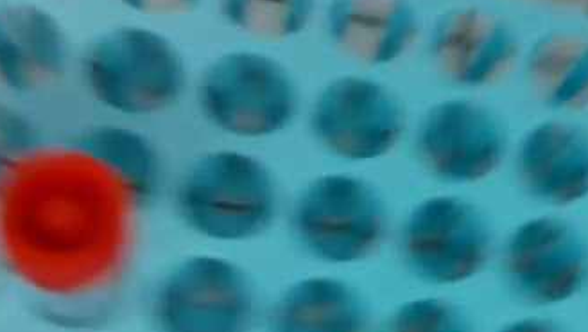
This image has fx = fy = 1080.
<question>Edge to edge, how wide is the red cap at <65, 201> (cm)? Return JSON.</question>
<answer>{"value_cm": 2.7}</answer>
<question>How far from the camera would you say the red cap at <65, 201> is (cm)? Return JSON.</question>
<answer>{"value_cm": 24.6}</answer>
